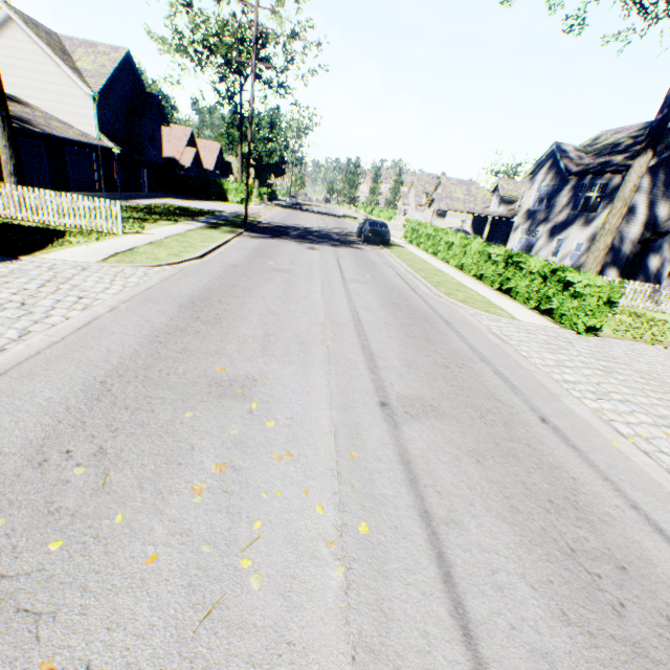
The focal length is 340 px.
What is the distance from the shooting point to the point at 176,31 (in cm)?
3331

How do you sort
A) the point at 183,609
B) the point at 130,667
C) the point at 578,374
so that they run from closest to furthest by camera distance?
1. the point at 130,667
2. the point at 183,609
3. the point at 578,374

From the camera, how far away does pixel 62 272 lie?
8188 millimetres

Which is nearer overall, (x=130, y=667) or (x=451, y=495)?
(x=130, y=667)

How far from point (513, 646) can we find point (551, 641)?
33 centimetres

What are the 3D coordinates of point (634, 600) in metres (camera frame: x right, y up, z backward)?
(2.61, -2.31, -2.91)

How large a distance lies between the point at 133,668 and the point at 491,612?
100 inches

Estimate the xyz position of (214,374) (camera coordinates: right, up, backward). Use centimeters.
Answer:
(-187, -61, -519)

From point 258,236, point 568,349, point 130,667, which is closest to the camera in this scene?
point 130,667

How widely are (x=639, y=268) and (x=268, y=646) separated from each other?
29136mm

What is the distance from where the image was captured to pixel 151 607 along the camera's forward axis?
2328mm

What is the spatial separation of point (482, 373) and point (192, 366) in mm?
5428

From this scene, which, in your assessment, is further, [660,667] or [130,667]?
[660,667]

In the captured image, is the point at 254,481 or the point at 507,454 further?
the point at 507,454

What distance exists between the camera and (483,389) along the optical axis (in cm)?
610

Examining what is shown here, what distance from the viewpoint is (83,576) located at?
2.44 meters

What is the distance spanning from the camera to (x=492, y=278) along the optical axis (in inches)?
601

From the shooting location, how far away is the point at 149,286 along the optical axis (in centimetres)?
834

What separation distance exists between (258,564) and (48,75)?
1438 inches

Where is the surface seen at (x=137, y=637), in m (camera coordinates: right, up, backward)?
(-1.28, -1.96, -2.17)

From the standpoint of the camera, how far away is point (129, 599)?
2.35 m

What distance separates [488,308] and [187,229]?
47.1ft

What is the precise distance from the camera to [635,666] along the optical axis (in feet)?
8.08
